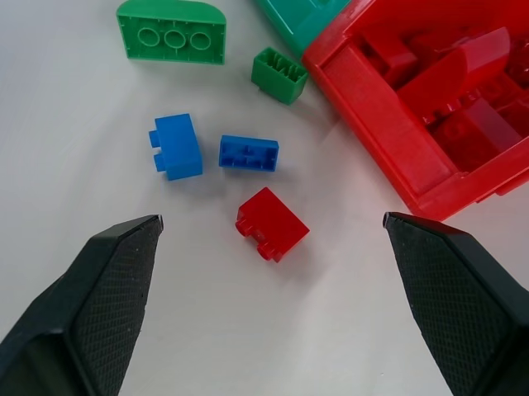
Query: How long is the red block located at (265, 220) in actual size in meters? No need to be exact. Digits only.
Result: 0.03
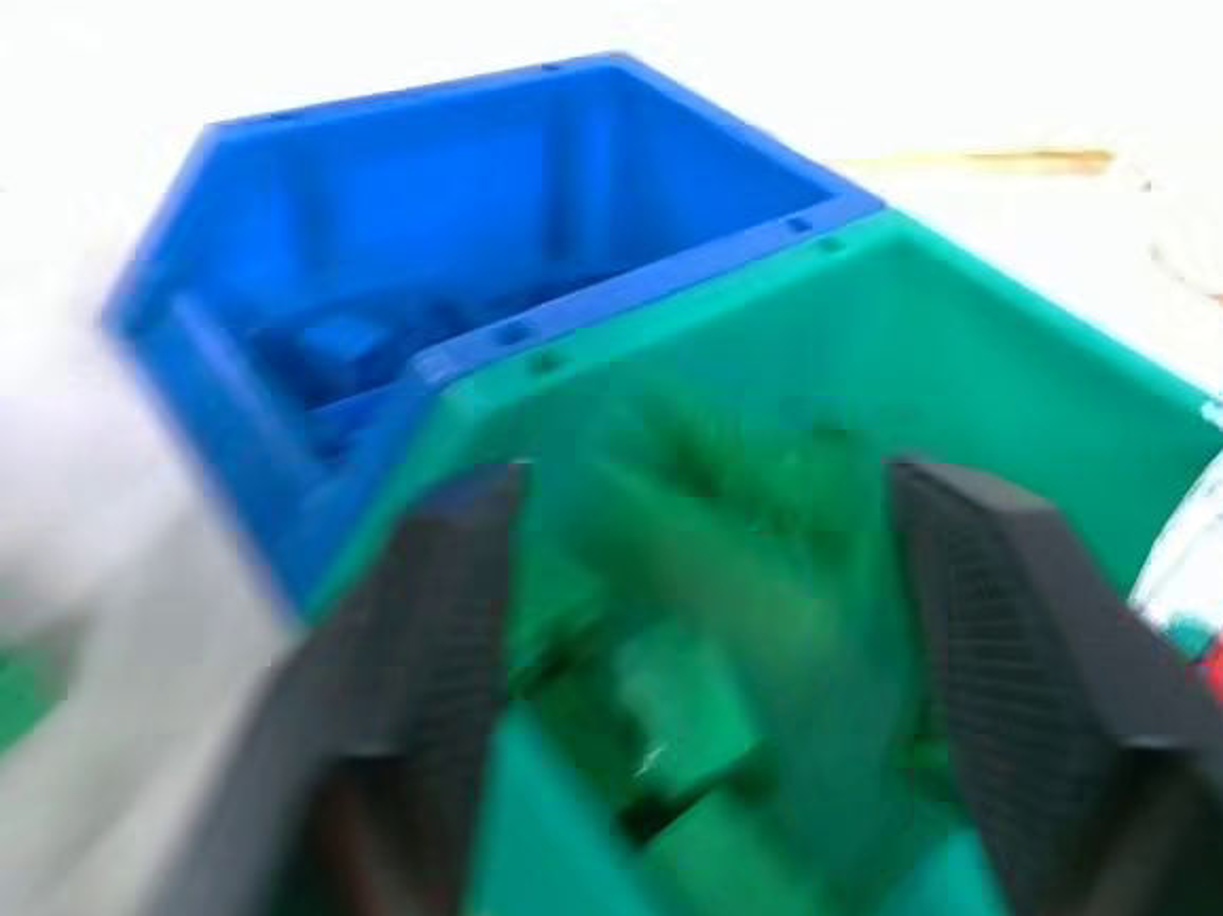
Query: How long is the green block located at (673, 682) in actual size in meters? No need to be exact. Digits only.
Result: 0.03
